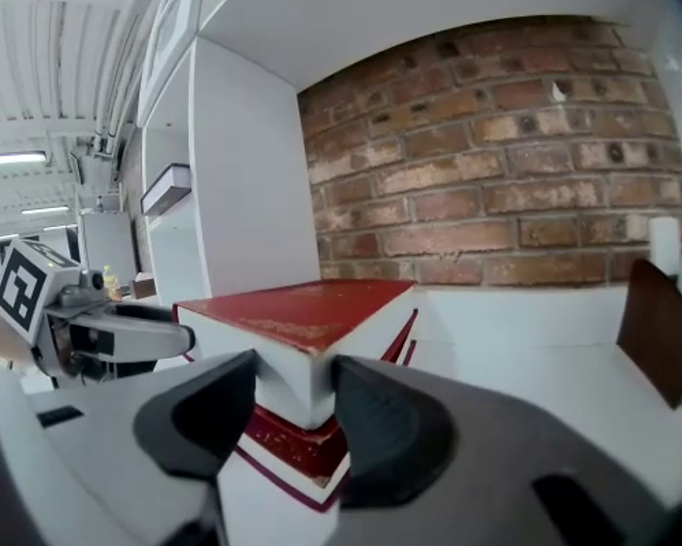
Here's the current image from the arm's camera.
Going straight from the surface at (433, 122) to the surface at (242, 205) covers 13.9in.
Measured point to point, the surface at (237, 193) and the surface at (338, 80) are 14.8in apart.
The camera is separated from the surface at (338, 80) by 13.9in.
